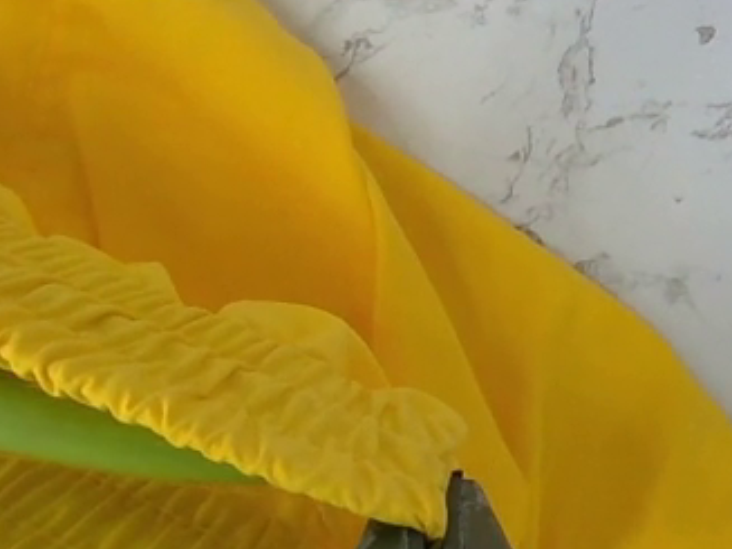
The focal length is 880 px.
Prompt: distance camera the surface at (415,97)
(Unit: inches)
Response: about 11.2 inches

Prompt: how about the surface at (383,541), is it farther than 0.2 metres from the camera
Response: no

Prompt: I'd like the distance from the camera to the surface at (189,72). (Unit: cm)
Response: about 26.6 centimetres

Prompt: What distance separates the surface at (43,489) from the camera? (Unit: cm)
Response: about 17.5 centimetres

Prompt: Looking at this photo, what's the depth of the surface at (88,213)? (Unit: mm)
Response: about 276 millimetres

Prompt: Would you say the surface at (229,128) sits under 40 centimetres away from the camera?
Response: yes

